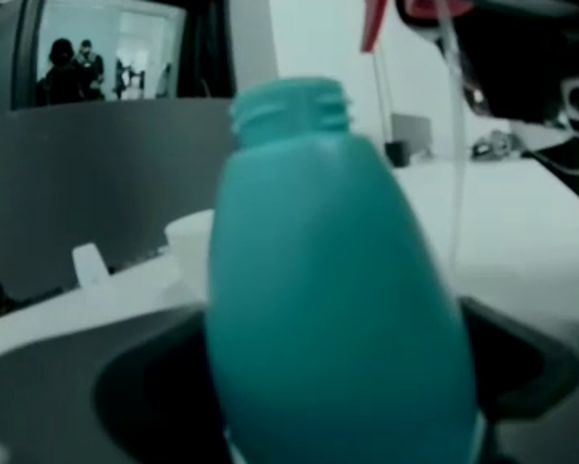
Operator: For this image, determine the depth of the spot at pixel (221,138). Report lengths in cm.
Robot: The spot at pixel (221,138) sits 43cm from the camera.
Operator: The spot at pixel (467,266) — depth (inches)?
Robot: The estimated depth of the spot at pixel (467,266) from the camera is 7in.
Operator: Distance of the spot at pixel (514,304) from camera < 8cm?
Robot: Nope.
